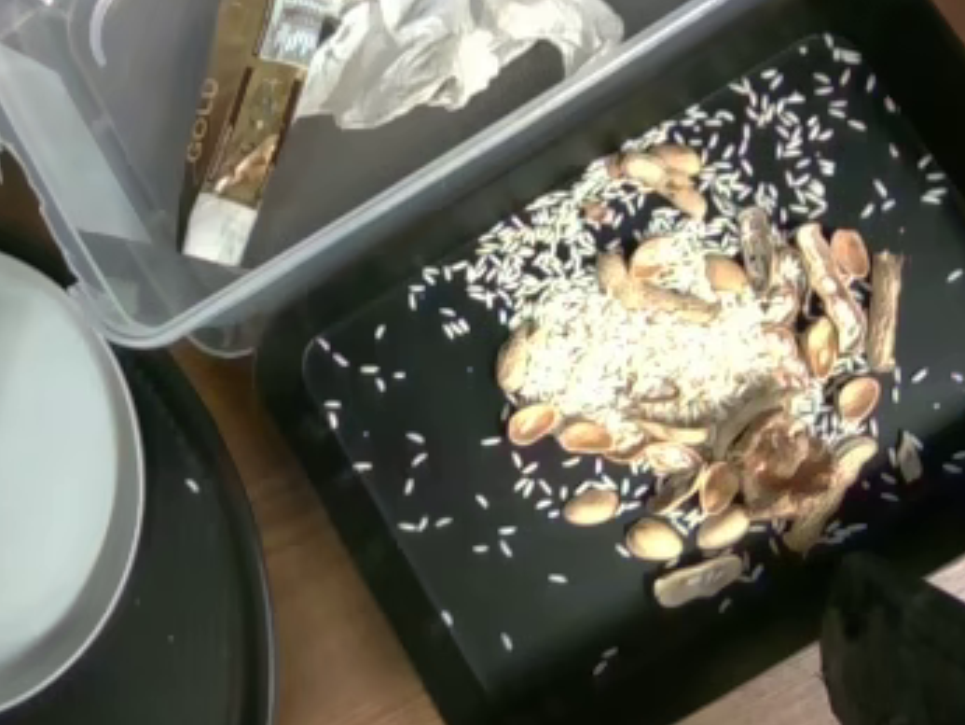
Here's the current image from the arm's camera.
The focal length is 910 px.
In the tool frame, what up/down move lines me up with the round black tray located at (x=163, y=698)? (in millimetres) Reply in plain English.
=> The up/down move of the end effector in its own frame that lines it up with the round black tray located at (x=163, y=698) is 229 mm down.
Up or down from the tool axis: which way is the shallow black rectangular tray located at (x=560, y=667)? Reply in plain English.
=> In the gripper's frame, the vertical direction toward the shallow black rectangular tray located at (x=560, y=667) is down.
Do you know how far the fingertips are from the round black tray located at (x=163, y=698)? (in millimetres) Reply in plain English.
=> From the fingertips, the distance to the round black tray located at (x=163, y=698) comes to 303 mm.
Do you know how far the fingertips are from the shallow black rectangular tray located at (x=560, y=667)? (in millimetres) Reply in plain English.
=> From the fingertips, the distance to the shallow black rectangular tray located at (x=560, y=667) comes to 276 mm.
